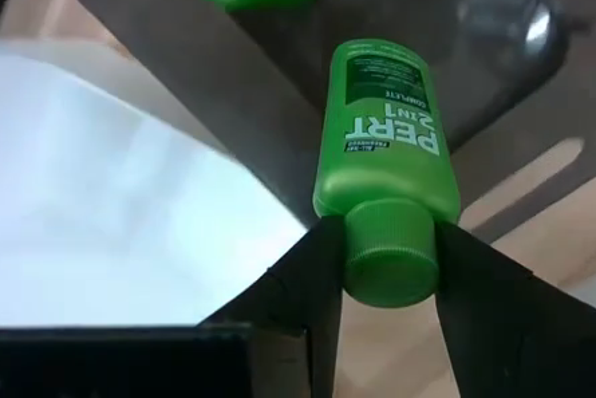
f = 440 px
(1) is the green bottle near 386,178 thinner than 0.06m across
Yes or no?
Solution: Yes
